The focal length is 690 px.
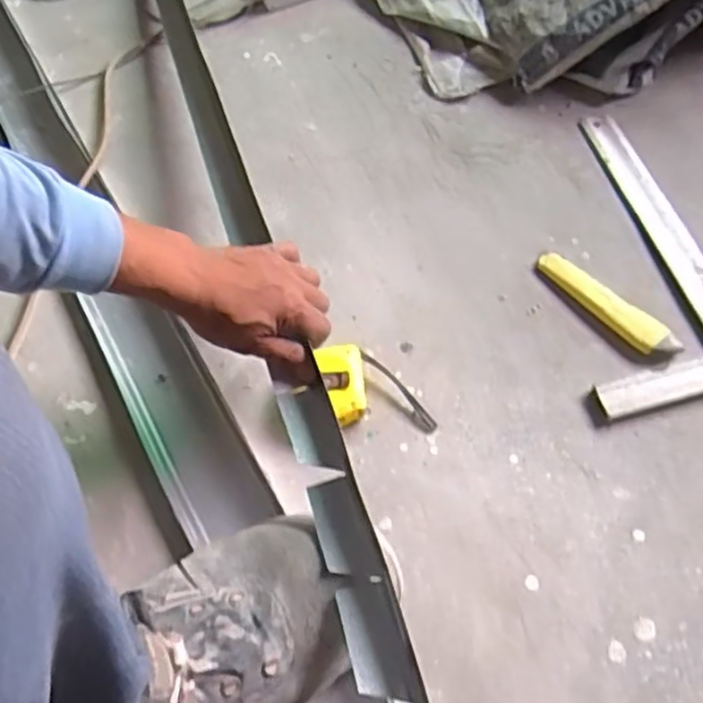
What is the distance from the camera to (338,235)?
73.9 centimetres

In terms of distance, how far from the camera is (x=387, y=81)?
0.851 meters

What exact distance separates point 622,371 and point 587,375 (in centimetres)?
3.2

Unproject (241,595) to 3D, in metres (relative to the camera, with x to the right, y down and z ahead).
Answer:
(-0.078, 0.172, 0.509)

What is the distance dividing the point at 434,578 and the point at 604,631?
135 mm

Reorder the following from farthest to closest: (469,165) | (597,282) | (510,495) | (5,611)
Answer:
1. (469,165)
2. (597,282)
3. (510,495)
4. (5,611)

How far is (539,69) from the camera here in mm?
792

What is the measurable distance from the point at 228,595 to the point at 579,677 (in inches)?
10.66

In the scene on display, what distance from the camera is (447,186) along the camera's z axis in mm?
760

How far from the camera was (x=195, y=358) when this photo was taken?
26.89 inches

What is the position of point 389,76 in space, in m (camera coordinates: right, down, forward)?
(0.048, -0.352, 0.854)

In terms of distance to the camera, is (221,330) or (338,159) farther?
(338,159)

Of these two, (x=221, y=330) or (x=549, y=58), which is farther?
(x=549, y=58)

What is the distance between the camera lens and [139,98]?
0.880m

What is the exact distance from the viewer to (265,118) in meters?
0.823

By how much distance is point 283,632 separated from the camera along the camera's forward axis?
49.8cm

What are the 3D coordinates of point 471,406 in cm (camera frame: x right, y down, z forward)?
(11.1, 4.9, 63.8)

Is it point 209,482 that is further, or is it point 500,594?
point 209,482

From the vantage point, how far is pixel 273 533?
536 millimetres

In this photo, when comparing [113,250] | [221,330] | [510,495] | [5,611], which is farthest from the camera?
[510,495]

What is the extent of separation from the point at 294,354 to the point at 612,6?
0.546 metres

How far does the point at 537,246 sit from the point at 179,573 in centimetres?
46.0

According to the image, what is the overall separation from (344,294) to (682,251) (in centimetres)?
34.7
